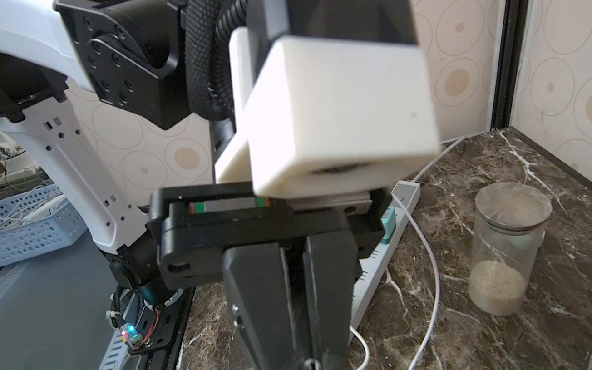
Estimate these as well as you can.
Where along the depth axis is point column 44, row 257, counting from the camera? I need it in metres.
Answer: Approximately 0.764 metres.
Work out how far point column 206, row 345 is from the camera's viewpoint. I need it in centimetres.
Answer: Its depth is about 45.9 centimetres.
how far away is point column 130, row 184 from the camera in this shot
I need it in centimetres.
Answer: Around 79.8 centimetres.
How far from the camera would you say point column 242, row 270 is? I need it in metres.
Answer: Approximately 0.107 metres.
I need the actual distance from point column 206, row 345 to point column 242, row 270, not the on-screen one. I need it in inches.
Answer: ~16.6 inches
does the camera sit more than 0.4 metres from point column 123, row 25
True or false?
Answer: false
